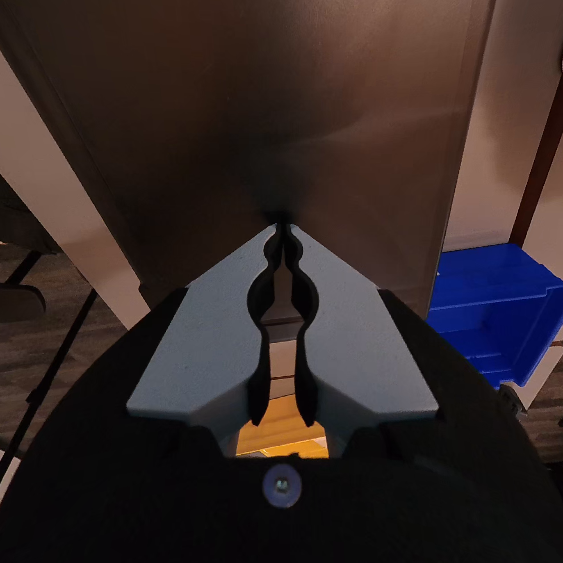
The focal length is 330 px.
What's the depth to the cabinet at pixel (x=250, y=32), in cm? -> 10.1
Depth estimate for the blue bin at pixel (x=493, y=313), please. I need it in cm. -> 52.4
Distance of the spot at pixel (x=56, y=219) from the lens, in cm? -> 39.7
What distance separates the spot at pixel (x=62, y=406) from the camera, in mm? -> 66
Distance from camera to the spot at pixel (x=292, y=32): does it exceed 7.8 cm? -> yes
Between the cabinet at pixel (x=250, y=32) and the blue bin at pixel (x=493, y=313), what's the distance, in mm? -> 560
